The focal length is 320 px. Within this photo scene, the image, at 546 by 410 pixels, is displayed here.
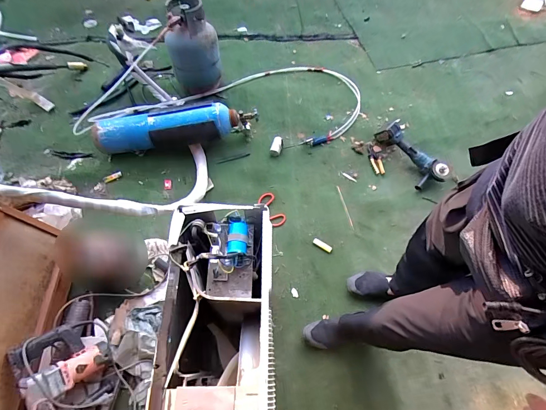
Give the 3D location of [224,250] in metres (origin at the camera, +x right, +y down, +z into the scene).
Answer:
(-0.137, 0.128, 0.890)

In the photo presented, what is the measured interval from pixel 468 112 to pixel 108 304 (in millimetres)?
1992

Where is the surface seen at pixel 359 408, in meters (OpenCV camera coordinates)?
(0.310, 0.726, 1.129)

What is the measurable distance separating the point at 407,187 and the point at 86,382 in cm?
153.0

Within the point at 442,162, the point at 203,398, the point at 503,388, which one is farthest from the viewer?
the point at 442,162

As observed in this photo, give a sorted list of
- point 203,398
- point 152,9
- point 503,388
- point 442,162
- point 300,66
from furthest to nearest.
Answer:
point 152,9 → point 300,66 → point 442,162 → point 503,388 → point 203,398

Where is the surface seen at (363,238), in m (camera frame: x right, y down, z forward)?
(0.401, 0.149, 1.400)

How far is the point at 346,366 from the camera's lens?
3.840ft

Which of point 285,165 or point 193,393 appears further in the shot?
point 285,165

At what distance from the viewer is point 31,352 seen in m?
0.975

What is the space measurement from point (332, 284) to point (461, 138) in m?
1.034

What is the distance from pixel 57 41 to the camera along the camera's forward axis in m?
2.137

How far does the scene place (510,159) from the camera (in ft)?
1.306

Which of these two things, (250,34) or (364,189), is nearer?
(364,189)

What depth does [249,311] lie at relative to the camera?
2.976ft

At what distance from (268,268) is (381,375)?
2.286 ft

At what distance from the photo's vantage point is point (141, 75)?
65.83 inches

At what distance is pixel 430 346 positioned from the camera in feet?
2.128

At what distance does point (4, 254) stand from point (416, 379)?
57.55 inches

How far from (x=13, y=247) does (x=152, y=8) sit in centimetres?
185.4

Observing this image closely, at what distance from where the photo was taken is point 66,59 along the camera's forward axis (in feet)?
5.899

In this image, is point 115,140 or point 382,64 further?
point 382,64

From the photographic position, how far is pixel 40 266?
109.4 cm
